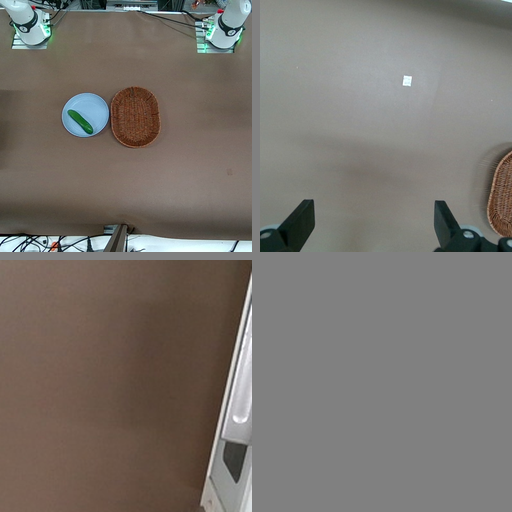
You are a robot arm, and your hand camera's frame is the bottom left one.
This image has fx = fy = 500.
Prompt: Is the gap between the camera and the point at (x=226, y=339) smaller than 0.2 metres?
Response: No.

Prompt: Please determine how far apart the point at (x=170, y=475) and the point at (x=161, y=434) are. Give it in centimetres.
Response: 5.4

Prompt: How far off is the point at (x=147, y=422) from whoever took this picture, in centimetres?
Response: 59.0

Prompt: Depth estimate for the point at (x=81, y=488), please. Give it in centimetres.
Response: 60.3

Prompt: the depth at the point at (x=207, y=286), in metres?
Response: 0.564

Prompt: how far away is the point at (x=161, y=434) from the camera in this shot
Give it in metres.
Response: 0.592

